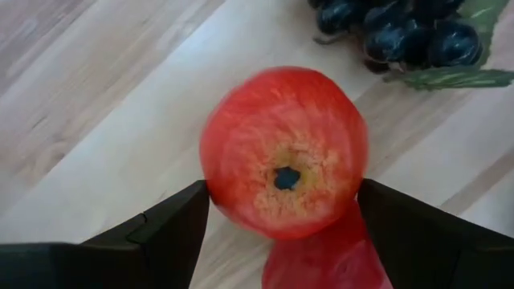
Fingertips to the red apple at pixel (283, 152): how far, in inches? 1.1 inches.
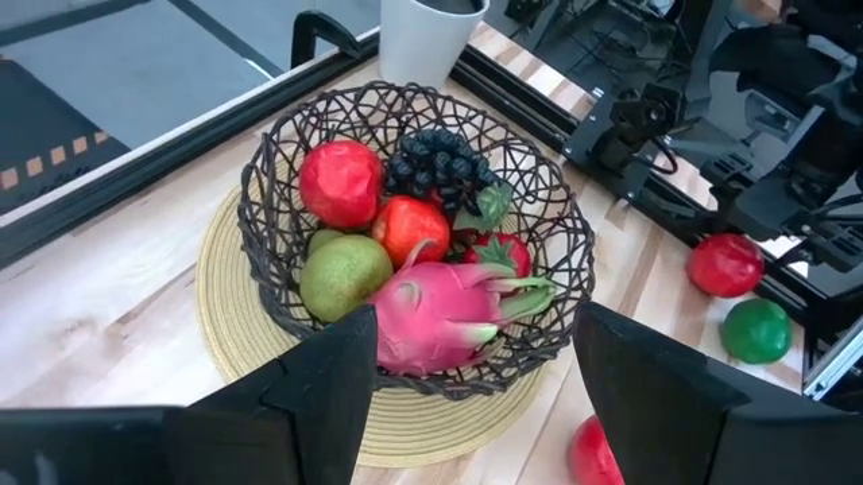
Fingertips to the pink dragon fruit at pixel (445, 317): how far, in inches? 8.4 inches.
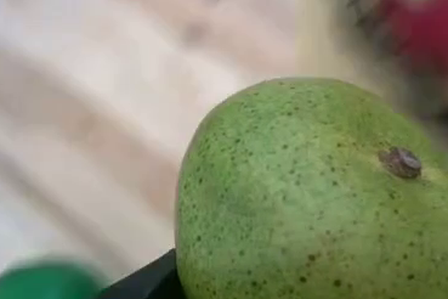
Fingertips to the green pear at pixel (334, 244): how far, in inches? 1.8 inches.
